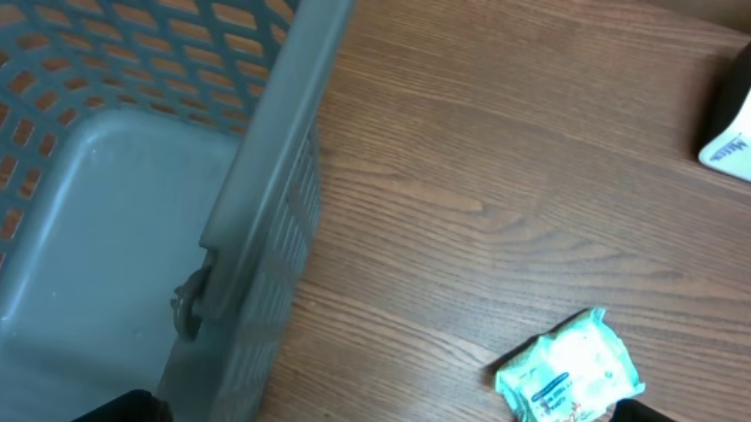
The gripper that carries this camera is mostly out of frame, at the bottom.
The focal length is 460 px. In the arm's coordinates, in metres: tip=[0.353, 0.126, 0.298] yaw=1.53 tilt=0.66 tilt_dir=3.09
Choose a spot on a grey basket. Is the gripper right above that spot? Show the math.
Grey basket: at (105, 98)
Spot straight below the gripper: (378, 368)
Error right in the picture: about -0.233 m
Error up in the picture: about 0.220 m
Picture right, in the arm's axes = (cos(yaw), sin(yaw)) = (cos(1.53), sin(1.53)) = (0.041, 0.999)
Picture up, in the arm's axes = (-sin(yaw), cos(yaw)) = (-0.999, 0.041)
Move = error right * picture right + error up * picture up = -0.233 * (0.041, 0.999) + 0.220 * (-0.999, 0.041) = (-0.229, -0.224) m
New position = tip + move = (0.353, 0.126) + (-0.229, -0.224) = (0.124, -0.098) m
Distance to move = sqrt((-0.229)^2 + (-0.224)^2) = 0.320 m
Lined up (within 0.02 m)? 0.320 >= 0.02, so no
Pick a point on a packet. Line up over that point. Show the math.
Packet: at (569, 375)
Spot straight below the gripper: (378, 368)
Error right in the picture: about 0.152 m
Error up in the picture: about -0.004 m
Picture right, in the arm's axes = (cos(yaw), sin(yaw)) = (cos(1.53), sin(1.53)) = (0.041, 0.999)
Picture up, in the arm's axes = (-sin(yaw), cos(yaw)) = (-0.999, 0.041)
Move = error right * picture right + error up * picture up = 0.152 * (0.041, 0.999) + (-0.004) * (-0.999, 0.041) = (0.010, 0.152) m
New position = tip + move = (0.353, 0.126) + (0.010, 0.152) = (0.363, 0.278) m
Distance to move = sqrt(0.010^2 + 0.152^2) = 0.152 m
Already lined up (within 0.02 m)? 0.152 >= 0.02, so no
